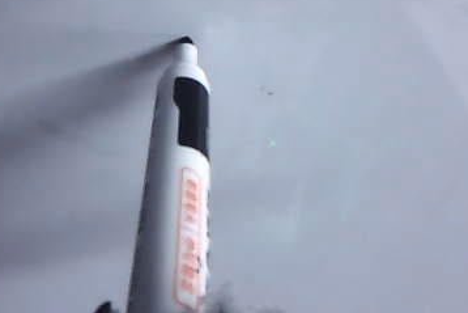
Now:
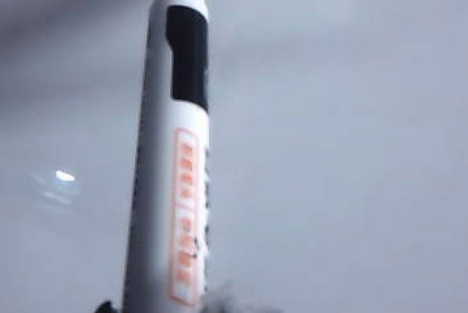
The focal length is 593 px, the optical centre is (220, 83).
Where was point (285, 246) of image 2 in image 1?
out of view
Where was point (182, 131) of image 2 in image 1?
moved
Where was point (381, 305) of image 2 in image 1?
out of view
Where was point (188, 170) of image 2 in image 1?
moved
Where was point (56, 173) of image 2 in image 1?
out of view
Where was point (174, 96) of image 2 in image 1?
moved
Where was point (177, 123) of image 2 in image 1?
moved
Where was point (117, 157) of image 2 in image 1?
out of view
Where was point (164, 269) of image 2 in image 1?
moved
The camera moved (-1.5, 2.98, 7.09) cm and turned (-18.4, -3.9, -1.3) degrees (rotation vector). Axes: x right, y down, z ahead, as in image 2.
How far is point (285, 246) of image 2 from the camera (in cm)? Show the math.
In image 1: out of view, so can't triangulate
Estimated depth ≈ 24.7 cm
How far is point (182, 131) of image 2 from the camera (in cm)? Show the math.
In image 1: it moved, so can't triangulate
Estimated depth ≈ 11.0 cm
